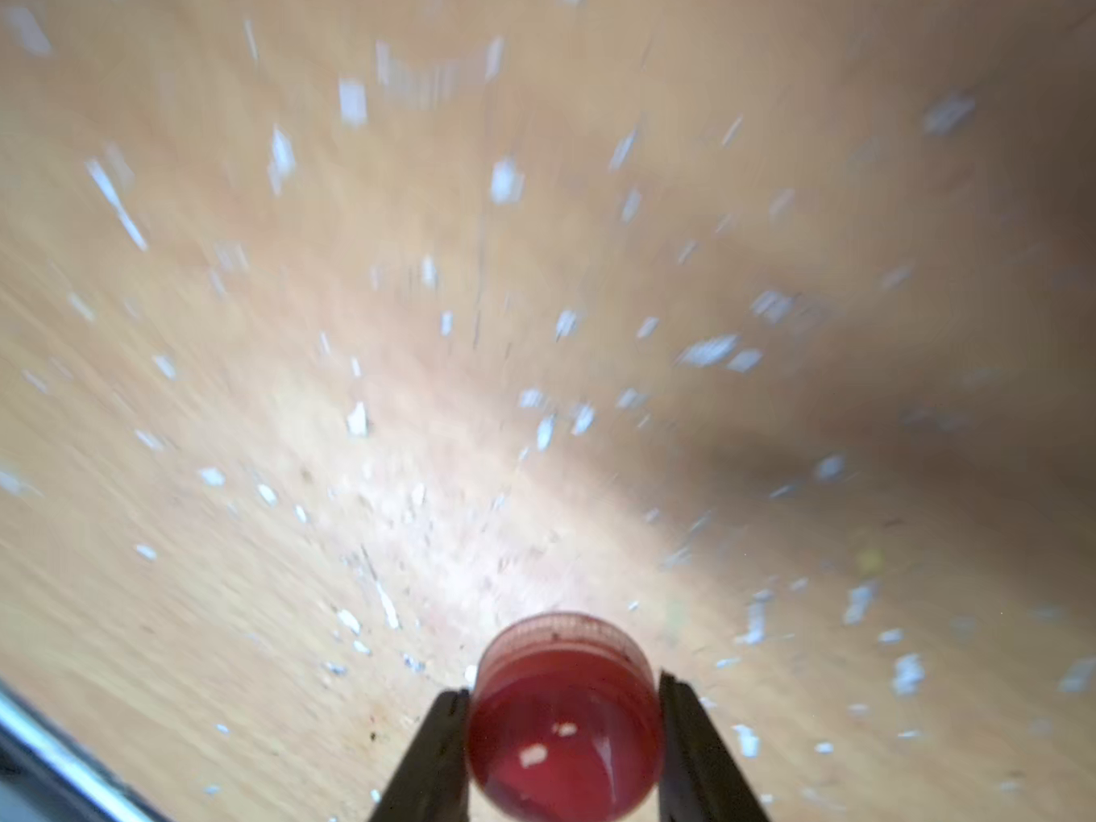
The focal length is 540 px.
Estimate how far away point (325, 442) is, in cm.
17.0
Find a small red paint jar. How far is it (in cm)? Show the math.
Location: (566, 733)
Edge pixels: (469, 721), (662, 721)
Apparent size = 662 − 469 = 193 px
True size ≈ 2.9 cm
Distance = focal length × true size ÷ apparent size = 540 × 2.9 ÷ 193 = 8.1 cm
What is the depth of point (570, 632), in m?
0.085
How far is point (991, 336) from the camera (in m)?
0.145
